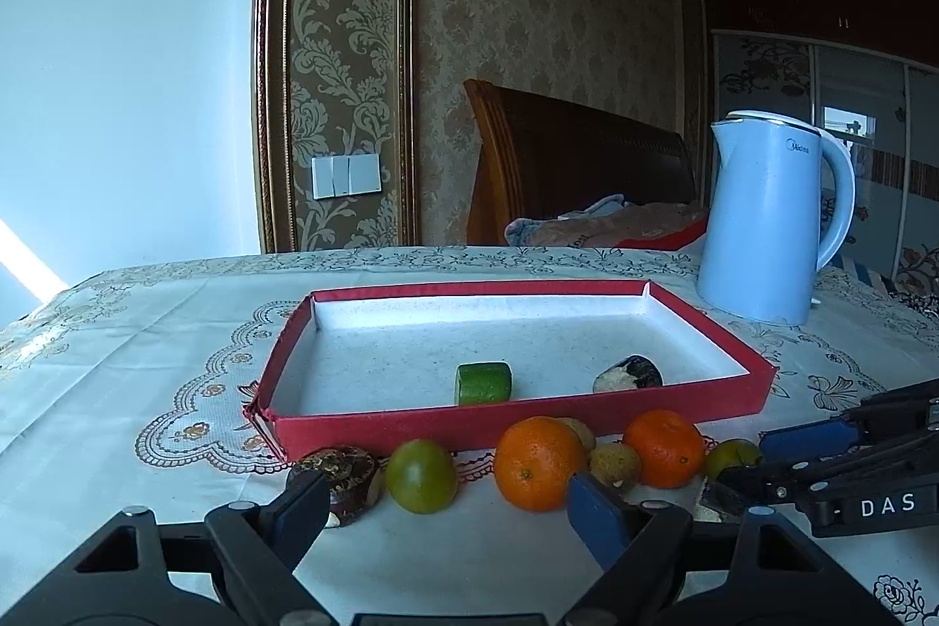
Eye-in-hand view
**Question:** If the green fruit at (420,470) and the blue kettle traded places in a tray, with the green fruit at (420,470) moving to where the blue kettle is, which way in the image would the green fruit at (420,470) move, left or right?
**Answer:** right

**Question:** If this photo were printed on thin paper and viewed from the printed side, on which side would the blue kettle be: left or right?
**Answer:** right

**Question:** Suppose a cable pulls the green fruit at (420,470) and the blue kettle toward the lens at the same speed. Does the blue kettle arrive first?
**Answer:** no

